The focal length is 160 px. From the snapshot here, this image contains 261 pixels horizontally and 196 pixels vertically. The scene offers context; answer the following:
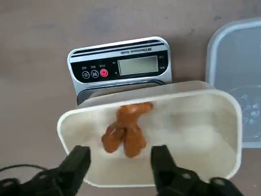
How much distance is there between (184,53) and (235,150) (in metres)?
0.135

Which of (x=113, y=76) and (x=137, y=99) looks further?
(x=113, y=76)

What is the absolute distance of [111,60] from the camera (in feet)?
0.726

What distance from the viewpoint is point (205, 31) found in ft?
0.671

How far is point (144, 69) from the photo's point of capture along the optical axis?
8.63 inches

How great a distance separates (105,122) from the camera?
0.231m

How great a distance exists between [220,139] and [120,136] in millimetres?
130

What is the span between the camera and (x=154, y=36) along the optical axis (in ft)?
0.711

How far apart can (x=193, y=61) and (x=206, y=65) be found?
0.018m

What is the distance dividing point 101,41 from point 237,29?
0.181 m

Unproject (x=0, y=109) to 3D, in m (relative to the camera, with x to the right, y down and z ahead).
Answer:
(-0.260, 0.019, 0.310)

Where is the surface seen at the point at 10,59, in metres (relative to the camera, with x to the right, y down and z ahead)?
(-0.205, -0.067, 0.263)

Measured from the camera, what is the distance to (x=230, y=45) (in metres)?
0.206

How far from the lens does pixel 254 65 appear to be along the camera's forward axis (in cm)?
21.1

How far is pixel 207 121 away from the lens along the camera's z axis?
20.9 cm

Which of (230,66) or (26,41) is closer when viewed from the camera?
(230,66)

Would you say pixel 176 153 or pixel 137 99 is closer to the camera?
pixel 137 99

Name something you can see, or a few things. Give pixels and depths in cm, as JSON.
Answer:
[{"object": "cream tub", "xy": [203, 122], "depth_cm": 21.3}]
